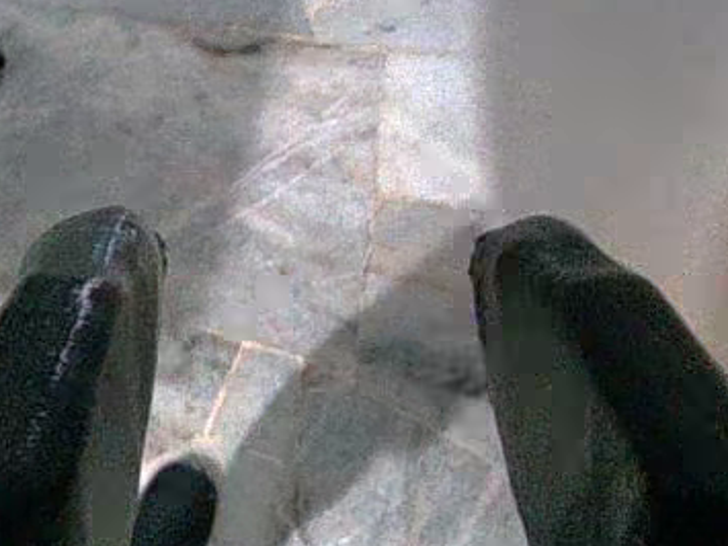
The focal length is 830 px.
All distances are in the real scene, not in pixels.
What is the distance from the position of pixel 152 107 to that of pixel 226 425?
13.05 inches

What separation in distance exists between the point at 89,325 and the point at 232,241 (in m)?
0.701

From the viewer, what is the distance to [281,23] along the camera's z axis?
823 millimetres

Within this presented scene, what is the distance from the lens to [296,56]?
31.83 inches

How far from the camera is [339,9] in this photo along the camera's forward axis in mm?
815

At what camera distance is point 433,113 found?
76.1cm

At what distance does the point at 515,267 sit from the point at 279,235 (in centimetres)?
67.1

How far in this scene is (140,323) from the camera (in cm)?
8.1

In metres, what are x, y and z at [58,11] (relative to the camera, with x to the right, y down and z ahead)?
(-0.337, -0.288, 0.881)

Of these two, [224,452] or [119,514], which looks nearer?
[119,514]

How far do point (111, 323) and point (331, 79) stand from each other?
74.9 cm

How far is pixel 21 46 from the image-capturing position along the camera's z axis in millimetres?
875

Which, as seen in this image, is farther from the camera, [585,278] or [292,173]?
[292,173]

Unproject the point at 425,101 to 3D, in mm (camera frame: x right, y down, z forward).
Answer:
(55, -157, 767)

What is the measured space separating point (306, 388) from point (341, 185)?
18.6cm

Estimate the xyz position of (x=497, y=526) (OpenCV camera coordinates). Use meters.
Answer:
(0.099, 0.191, 0.651)

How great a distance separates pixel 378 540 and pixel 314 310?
19.4 centimetres

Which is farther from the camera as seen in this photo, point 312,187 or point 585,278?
point 312,187

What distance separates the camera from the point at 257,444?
69.9 centimetres

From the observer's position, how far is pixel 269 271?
744 mm

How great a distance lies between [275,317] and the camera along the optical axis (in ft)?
2.392
